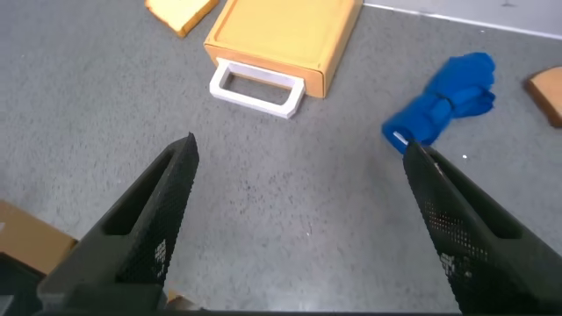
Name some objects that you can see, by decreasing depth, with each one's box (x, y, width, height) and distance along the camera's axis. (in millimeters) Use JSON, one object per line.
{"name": "cardboard box", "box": [0, 200, 77, 75], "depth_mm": 496}
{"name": "cardboard box", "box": [205, 0, 158, 97], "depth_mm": 414}
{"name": "bread slice", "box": [527, 67, 35, 61], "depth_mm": 389}
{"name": "blue cloth bundle", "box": [382, 53, 113, 101], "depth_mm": 379}

